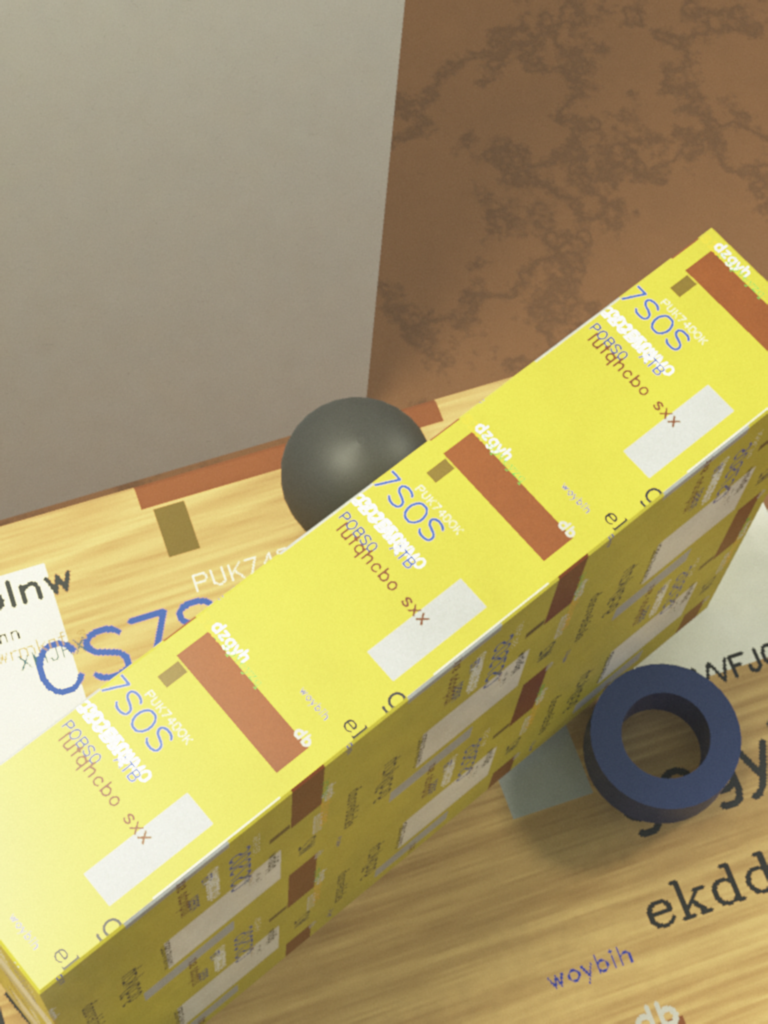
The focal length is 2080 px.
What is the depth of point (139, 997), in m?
0.599
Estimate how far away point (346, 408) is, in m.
0.748
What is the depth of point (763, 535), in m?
0.794
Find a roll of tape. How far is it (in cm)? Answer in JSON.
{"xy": [682, 702], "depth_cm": 75.0}
